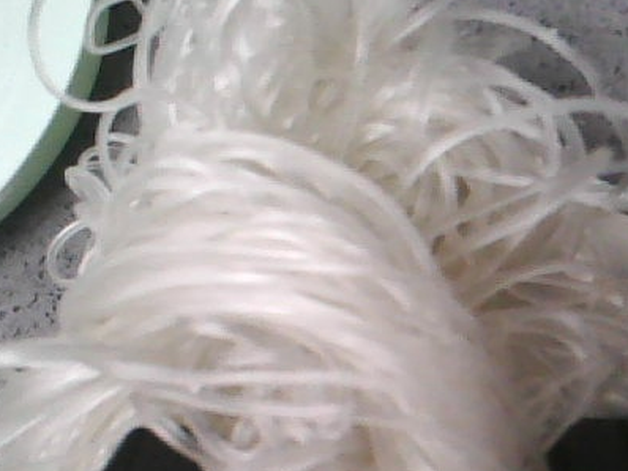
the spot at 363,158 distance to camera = 137 mm.
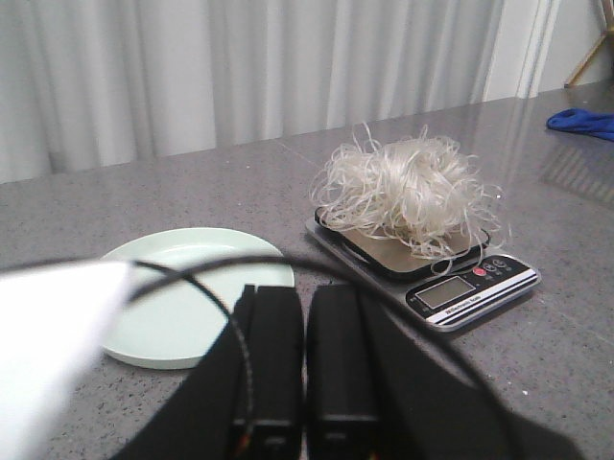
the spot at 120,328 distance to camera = 377 mm.
